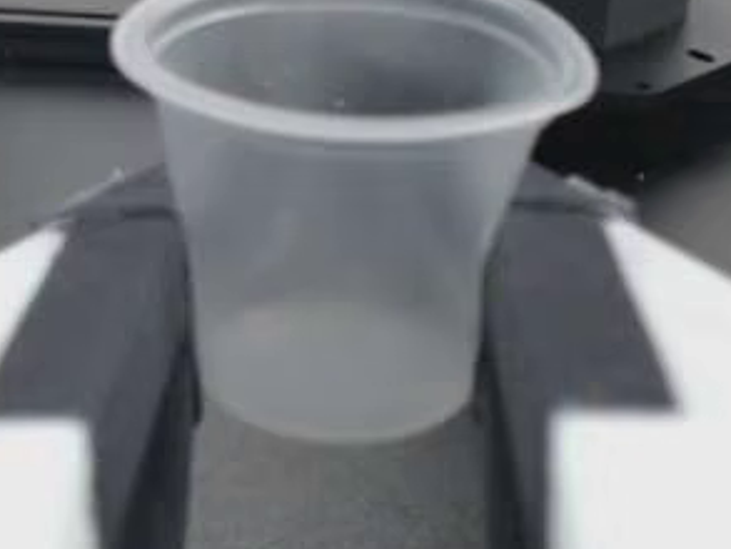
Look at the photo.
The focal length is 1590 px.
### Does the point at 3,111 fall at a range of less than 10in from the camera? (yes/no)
No

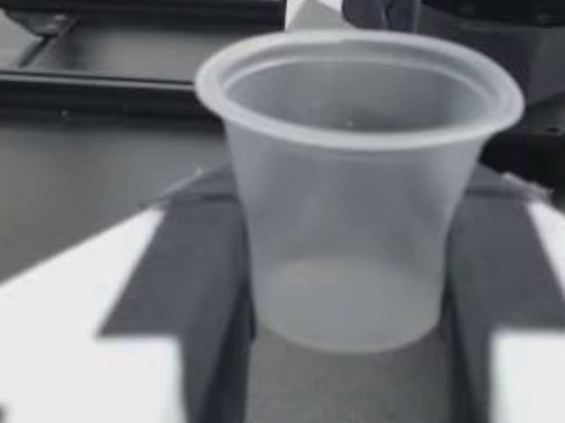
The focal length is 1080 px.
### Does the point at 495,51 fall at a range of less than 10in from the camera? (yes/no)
No

